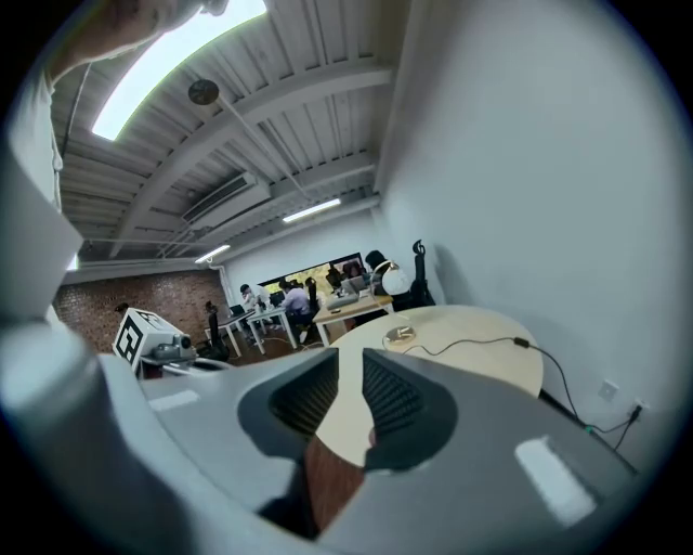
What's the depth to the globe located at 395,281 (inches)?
27.1 in
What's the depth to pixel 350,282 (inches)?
81.1 in
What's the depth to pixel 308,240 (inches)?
161.5 in
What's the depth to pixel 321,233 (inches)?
160.4 in
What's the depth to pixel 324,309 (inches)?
69.6 in
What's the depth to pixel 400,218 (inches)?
103.6 in
